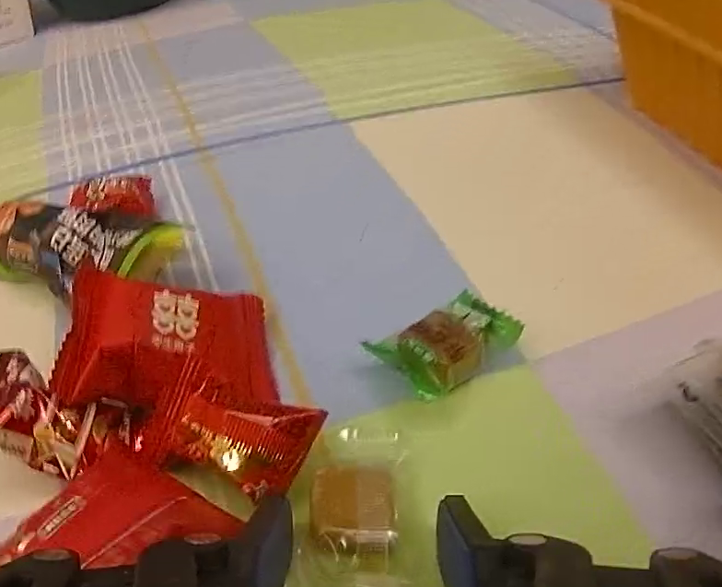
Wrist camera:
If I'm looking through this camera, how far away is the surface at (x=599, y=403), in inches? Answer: approximately 7.9in
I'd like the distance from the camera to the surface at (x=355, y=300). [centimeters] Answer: approximately 23.7cm
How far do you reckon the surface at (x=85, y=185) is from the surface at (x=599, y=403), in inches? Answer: approximately 8.7in
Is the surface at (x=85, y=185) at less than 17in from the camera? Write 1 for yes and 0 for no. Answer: 1
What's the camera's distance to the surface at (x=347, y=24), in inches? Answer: approximately 17.6in
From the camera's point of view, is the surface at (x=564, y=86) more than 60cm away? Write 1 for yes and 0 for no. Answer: 0
